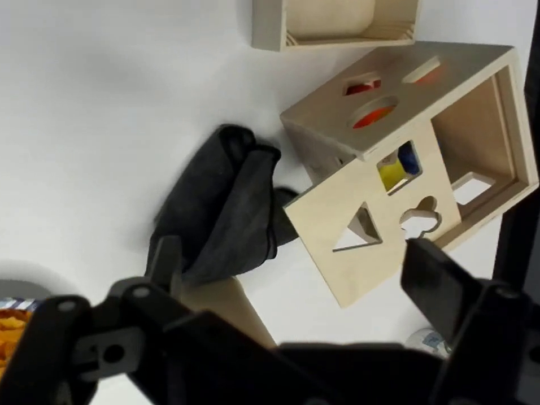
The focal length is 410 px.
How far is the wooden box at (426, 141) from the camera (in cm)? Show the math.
True size ≈ 19.5 cm
Opposite edges: (289, 217), (521, 89)
Size in the image = √((521 - 289)² + (217 - 89)²) = 265 px
Depth = focal length · true size / size in the image = 410 · 19.5 / 265 = 30.2 cm
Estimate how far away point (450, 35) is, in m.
0.437
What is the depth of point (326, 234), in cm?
33.0
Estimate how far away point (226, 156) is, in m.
0.399
